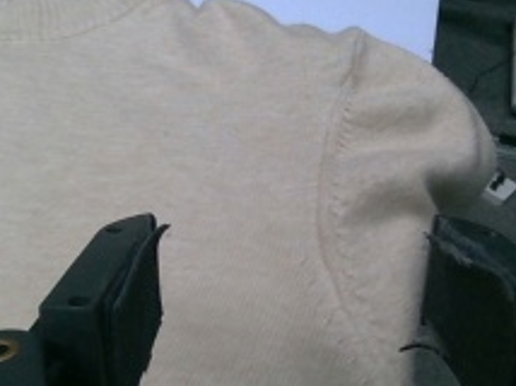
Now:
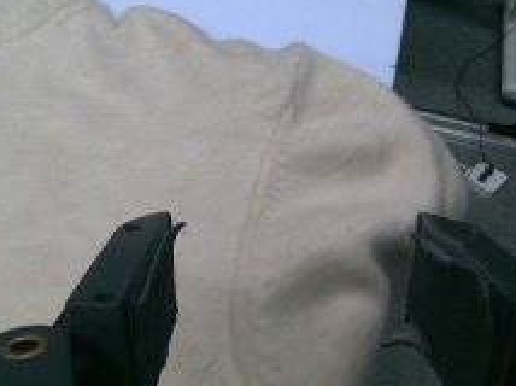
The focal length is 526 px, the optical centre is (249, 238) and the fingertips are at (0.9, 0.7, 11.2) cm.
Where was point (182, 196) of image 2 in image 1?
[266, 144]
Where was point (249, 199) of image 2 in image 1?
[323, 146]
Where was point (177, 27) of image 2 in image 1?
[251, 13]
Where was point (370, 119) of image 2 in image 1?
[416, 87]
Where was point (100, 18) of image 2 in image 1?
[182, 6]
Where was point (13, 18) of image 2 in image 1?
[104, 7]
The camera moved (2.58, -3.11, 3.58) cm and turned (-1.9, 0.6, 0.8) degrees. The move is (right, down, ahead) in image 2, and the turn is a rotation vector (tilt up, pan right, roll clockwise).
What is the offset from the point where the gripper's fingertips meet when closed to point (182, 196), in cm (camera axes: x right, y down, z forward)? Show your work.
Same point in image 1: (266, 144)
Lens distortion: small
Corrected for the turn = (266, 144) rotated by (1.9, -0.6, -0.8) degrees = (259, 126)
Disparity in x = 259 − 182 = 77 px
Pixels from centre = 259 − 249 = 10 px
Depth = (focal length × move right − pixels from centre × move ahead) / disparity = (526 × 2.58 − 10 × 3.58) / 77 = (1357.08 − 35.8) / 77 = 1321.28 / 77 = 17.2 cm
Right of the camera = (x − centre x) × depth / focal length = (182 − 249) × 17.2 / 526 = -2.2 cm
Down from the camera = (y − centre y) × depth / focal length = (196 − 238) × 17.2 / 526 = -1.4 cm
From the fingertips = (right, down, depth) − fingertips = (-2.2, -1.4, 17.2) − (0.9, 0.7, 11.2) = (-3.1, -2.1, 6.0) cm
If I closed now, would that point be between the fingertips? no
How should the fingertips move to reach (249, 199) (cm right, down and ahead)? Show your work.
Same point in image 1: (323, 146)
Lens distortion: small
Corrected for the turn = (323, 146) rotated by (1.9, -0.6, -0.8) degrees = (316, 127)
Disparity in y = 127 − 199 = -72 px
Pixels from centre = 127 − 238 = -111 px
Depth = (focal length × move down − pixels from centre × move ahead) / disparity = (526 × (-3.11) − (-111) × 3.58) / (-72) = (-1635.86 − (-397.38)) / (-72) = -1238.48 / (-72) = 17.2 cm
Right of the camera = (x − centre x) × depth / focal length = (249 − 249) × 17.2 / 526 = 0.0 cm
Down from the camera = (y − centre y) × depth / focal length = (199 − 238) × 17.2 / 526 = -1.3 cm
From the fingertips = (right, down, depth) − fingertips = (0.0, -1.3, 17.2) − (0.9, 0.7, 11.2) = (-0.9, -2.0, 6.0) cm
If I closed now, would that point be between the fingertips? no
